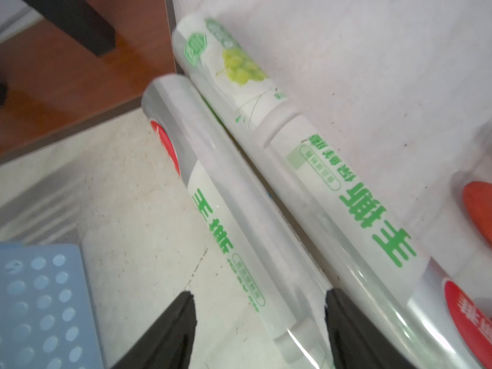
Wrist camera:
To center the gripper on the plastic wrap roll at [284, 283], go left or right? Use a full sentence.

The side of the gripper that the plastic wrap roll at [284, 283] is on is the right.

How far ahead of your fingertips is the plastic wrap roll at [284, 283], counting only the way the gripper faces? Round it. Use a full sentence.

The fingertips would draw level with the plastic wrap roll at [284, 283] after a forward move of 0.02 meters.

